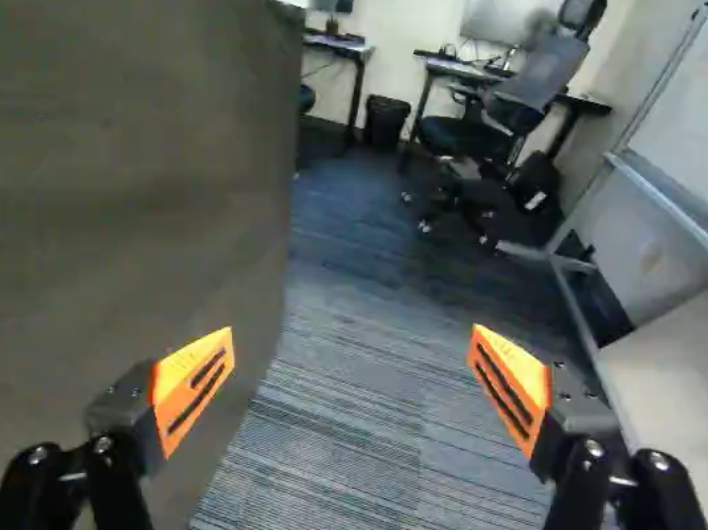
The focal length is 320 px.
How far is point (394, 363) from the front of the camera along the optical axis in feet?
3.892

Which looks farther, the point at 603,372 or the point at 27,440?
the point at 603,372

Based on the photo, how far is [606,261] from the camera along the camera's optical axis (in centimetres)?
172.6

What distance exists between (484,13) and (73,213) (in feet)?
9.002

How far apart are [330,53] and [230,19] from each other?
2.696 m

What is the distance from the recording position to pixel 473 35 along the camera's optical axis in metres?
2.214

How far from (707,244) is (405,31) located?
7.799 ft

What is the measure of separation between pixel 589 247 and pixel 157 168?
223.6 cm

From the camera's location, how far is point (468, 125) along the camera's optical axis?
1.786 metres

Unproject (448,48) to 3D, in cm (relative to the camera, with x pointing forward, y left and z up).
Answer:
(238.0, -71.1, 163.5)

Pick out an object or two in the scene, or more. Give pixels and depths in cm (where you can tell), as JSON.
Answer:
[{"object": "waste bin", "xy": [386, 122], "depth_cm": 261.2}, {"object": "office chair", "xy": [513, 106]}, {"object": "door", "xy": [82, 198], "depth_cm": 25.7}]

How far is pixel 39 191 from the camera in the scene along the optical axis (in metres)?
0.221

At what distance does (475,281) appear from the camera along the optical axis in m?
1.644

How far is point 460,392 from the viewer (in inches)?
45.18

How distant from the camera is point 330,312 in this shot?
1.319m

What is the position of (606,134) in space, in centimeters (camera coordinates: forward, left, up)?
(203.7, -161.1, 83.5)

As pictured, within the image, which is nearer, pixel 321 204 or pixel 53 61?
pixel 53 61

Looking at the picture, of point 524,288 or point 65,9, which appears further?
point 524,288
